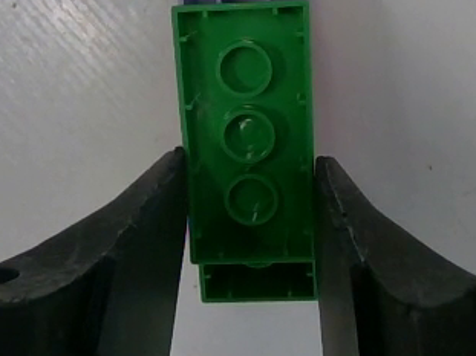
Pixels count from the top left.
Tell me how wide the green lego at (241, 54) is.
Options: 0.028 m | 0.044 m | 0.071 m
0.028 m
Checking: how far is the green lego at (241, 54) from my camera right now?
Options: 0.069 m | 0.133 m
0.133 m
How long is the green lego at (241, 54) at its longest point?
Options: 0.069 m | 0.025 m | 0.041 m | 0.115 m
0.069 m
